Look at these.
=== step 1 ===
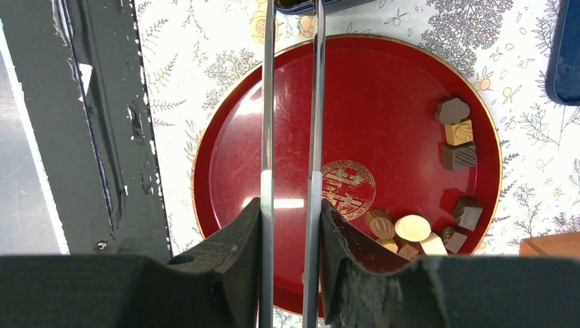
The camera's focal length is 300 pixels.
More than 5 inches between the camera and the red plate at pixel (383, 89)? Yes
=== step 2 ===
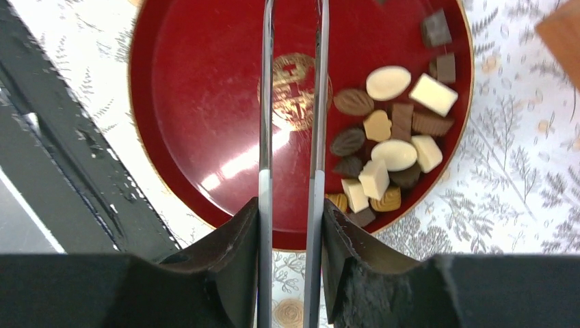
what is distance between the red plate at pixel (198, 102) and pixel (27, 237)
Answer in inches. 10.1 inches
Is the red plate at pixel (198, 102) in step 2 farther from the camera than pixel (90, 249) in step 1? No
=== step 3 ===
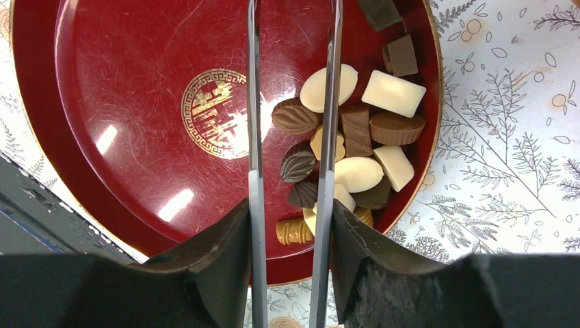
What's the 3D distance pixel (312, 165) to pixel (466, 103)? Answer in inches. 4.6 inches
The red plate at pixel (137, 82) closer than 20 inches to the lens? Yes
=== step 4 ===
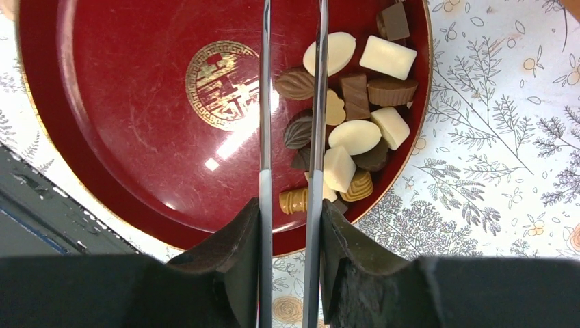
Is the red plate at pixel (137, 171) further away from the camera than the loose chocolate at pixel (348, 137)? Yes
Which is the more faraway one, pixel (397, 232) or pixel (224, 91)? Pixel (397, 232)
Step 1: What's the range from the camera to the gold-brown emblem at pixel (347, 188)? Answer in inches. 12.2 inches
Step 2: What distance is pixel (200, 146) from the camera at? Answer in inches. 11.7 inches
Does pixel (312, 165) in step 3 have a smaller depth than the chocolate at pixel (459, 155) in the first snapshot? Yes
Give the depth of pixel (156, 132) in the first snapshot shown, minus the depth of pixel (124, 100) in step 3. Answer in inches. 2.5 inches
